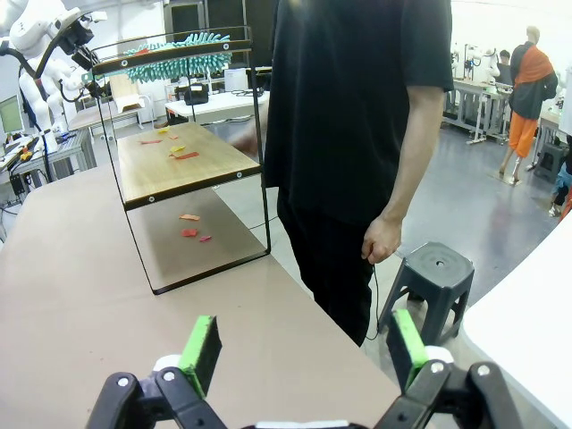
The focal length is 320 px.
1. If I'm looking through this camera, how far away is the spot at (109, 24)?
4.25 metres
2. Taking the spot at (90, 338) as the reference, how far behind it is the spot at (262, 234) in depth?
1.84 metres
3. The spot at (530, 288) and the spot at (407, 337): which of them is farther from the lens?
the spot at (530, 288)
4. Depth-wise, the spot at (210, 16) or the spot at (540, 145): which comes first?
the spot at (540, 145)
